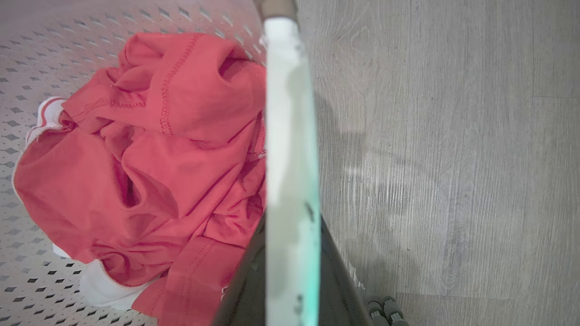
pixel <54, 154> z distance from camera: 159 mm.
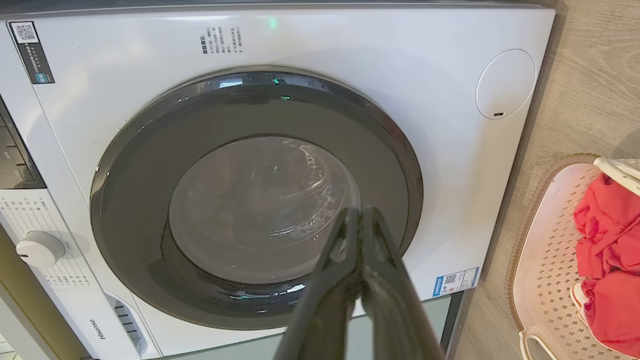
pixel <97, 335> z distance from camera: 650 mm.
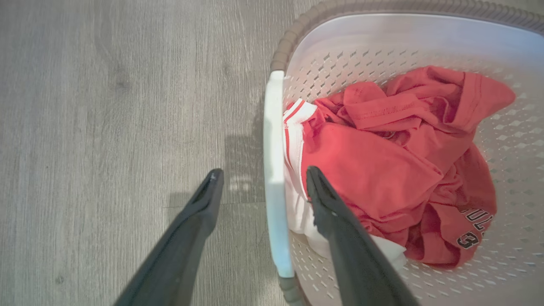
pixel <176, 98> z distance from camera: 276 mm.
